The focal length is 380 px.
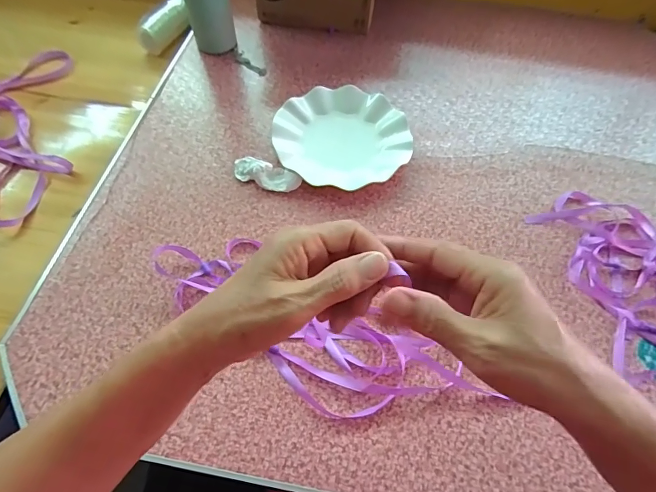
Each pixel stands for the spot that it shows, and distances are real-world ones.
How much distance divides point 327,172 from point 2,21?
2.278 feet

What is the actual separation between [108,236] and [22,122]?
268 mm

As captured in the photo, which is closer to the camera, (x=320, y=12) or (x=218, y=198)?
(x=218, y=198)

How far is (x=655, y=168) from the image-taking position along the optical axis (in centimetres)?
53.0

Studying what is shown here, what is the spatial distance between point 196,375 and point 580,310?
16.03 inches

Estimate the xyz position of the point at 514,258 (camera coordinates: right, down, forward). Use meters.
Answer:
(0.223, 0.015, 0.457)

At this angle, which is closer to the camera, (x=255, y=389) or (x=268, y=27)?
(x=255, y=389)

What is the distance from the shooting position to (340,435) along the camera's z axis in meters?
0.354

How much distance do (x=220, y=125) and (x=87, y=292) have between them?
0.919ft

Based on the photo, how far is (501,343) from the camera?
205 mm

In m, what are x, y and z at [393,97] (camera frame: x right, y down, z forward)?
(0.101, -0.230, 0.589)

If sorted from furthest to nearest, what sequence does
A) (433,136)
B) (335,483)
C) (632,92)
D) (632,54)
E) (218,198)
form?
(632,54), (632,92), (433,136), (218,198), (335,483)

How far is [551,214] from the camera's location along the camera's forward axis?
0.484m

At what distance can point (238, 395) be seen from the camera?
0.369m

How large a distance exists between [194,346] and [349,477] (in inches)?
8.20

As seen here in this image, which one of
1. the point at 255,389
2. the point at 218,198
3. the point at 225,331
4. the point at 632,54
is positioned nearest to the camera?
the point at 225,331

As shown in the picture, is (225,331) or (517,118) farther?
(517,118)

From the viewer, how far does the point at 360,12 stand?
624mm

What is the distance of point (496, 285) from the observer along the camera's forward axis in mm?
218

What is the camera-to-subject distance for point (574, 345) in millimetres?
210

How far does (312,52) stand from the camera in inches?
25.08

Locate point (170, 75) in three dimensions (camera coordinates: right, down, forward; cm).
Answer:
(-24.3, -26.3, 58.9)

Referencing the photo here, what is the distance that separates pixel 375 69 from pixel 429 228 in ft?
1.005
